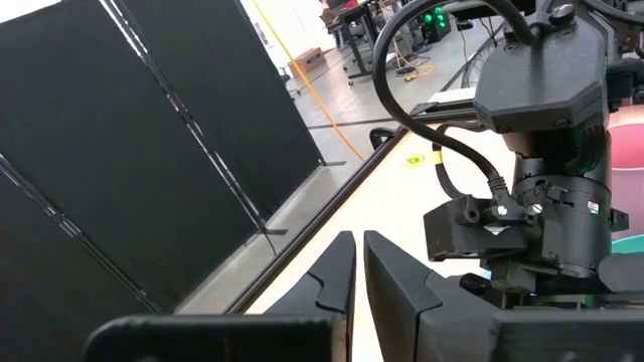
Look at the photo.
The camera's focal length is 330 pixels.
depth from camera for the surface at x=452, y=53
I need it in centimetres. 415.4
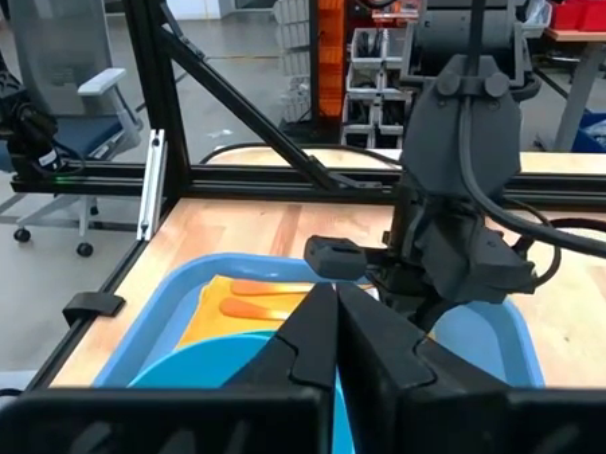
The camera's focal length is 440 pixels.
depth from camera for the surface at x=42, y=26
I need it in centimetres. 183.8
